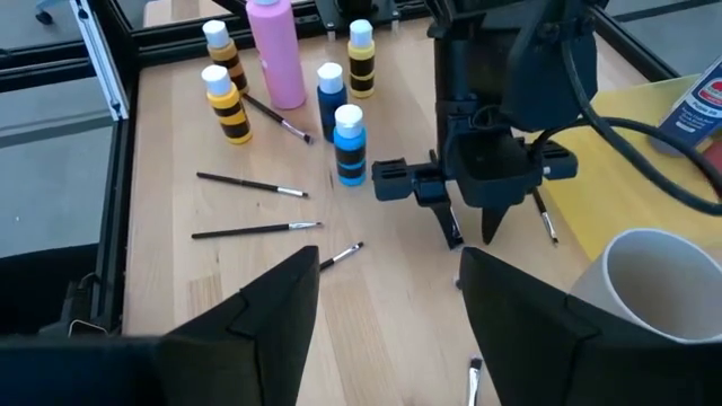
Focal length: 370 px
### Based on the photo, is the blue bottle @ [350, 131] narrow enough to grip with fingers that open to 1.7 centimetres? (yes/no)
No

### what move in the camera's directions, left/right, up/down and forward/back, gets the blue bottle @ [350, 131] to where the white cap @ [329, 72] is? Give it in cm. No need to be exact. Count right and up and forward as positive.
-2, +7, +3

